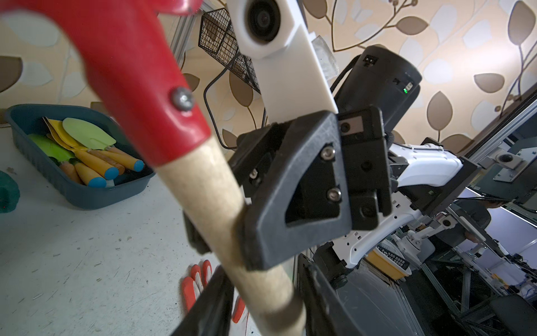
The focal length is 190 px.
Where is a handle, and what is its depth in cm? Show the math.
Location: (96, 153)
Edge pixels: (92, 149), (124, 172)
Span in the image = sqrt((124 - 92)**2 + (172 - 149)**2) = 39 px
Actual span ~ 8.7 cm
Distance from the camera = focal length * actual span / span in the image = 190 * 8.7 / 39 = 42.4 cm
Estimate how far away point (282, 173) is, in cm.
7.5
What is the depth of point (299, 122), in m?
0.108
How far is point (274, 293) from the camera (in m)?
0.074
